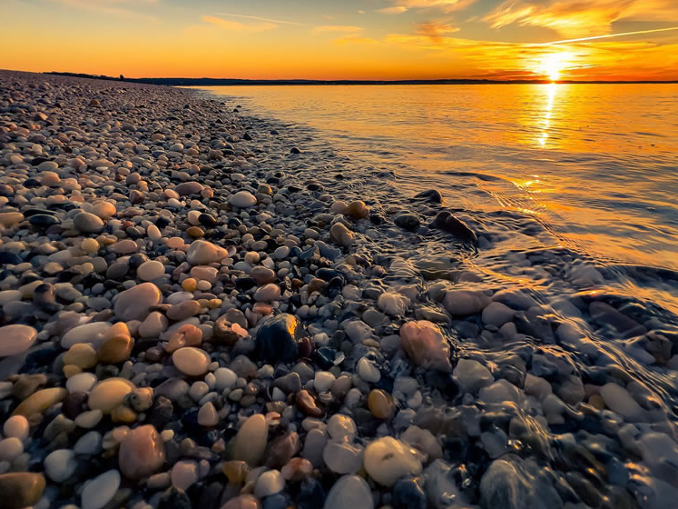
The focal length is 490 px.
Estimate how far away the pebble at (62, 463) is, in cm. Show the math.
Edge pixels: (60, 449), (60, 482)
Real size ≈ 2.4 cm
Apparent size = 482 - 449 = 33 px
Depth = focal length × real size / apparent size = 490 × 2.4 / 33 = 35.6 cm
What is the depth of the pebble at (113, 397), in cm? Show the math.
Edge pixels: (89, 393), (131, 393)
Real size ≈ 3.4 cm
Apparent size = 131 - 89 = 42 px
Depth = focal length × real size / apparent size = 490 × 3.4 / 42 = 39.7 cm
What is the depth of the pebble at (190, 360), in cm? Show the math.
Edge pixels: (172, 361), (210, 361)
Real size ≈ 3.5 cm
Apparent size = 210 - 172 = 38 px
Depth = focal length × real size / apparent size = 490 × 3.5 / 38 = 45.1 cm
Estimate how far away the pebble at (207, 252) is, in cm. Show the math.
Edge pixels: (186, 254), (227, 252)
Real size ≈ 5.4 cm
Apparent size = √((227 - 186)² + (254 - 252)²) = 41 px
Depth = focal length × real size / apparent size = 490 × 5.4 / 41 = 64.5 cm
